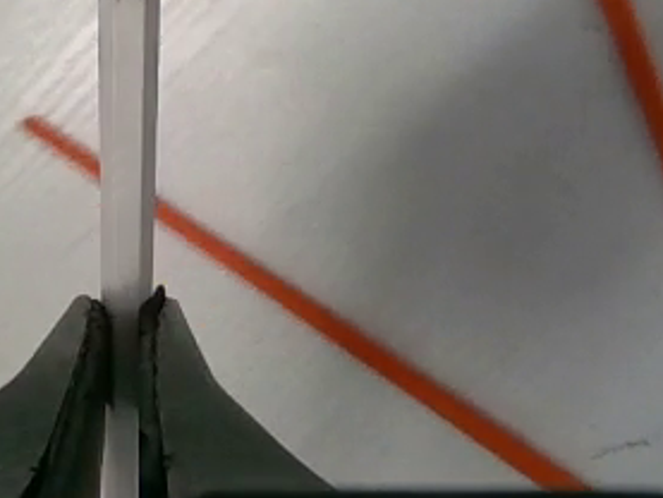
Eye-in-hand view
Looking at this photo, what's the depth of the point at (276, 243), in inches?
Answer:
10.2 inches
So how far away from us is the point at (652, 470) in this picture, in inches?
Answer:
10.7 inches
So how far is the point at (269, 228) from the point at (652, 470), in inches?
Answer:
4.8 inches
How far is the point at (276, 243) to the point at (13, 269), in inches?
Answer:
3.1 inches
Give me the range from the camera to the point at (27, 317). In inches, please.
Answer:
10.6 inches
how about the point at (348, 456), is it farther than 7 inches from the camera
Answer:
yes
